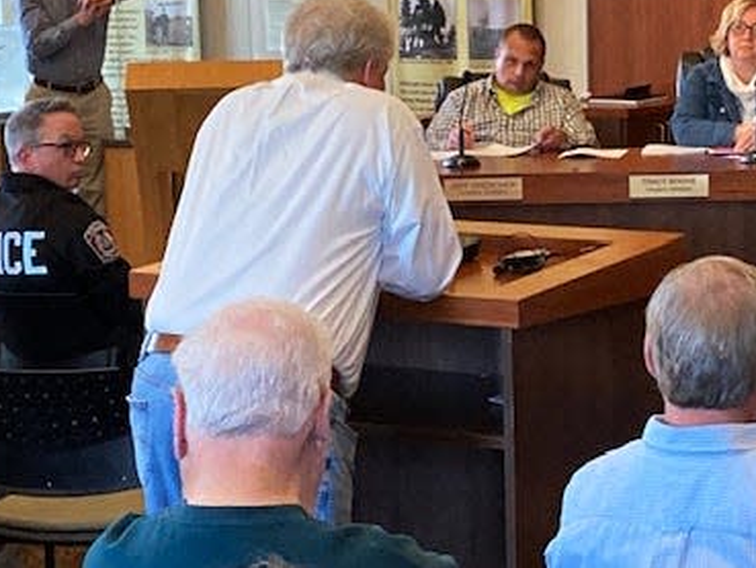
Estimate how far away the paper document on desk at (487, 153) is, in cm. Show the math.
Opposite edges: (432, 158), (531, 146)
Physical size ≈ 33.6 cm
Apparent size = sqrt((531 - 432)^2 + (158 - 146)^2) = 100 px
Focal length ≈ 1710 px
Distance from the camera = focal length * physical size / apparent size = 1710 * 33.6 / 100 = 574.6 cm
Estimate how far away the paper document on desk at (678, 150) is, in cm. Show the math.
Opposite edges: (641, 150), (707, 150)
Physical size ≈ 21.7 cm
Apparent size = 707 - 641 = 66 px
Distance from the camera = focal length * physical size / apparent size = 1710 * 21.7 / 66 = 562.2 cm
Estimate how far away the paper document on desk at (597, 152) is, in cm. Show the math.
Opposite edges: (560, 152), (627, 153)
Physical size ≈ 21.8 cm
Apparent size = sqrt((627 - 560)^2 + (153 - 152)^2) = 67 px
Distance from the camera = focal length * physical size / apparent size = 1710 * 21.8 / 67 = 556.4 cm
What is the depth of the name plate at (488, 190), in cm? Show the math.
Opposite edges: (443, 190), (523, 189)
Physical size ≈ 24.1 cm
Apparent size = sqrt((523 - 443)^2 + (190 - 189)^2) = 80 px
Distance from the camera = focal length * physical size / apparent size = 1710 * 24.1 / 80 = 515.1 cm
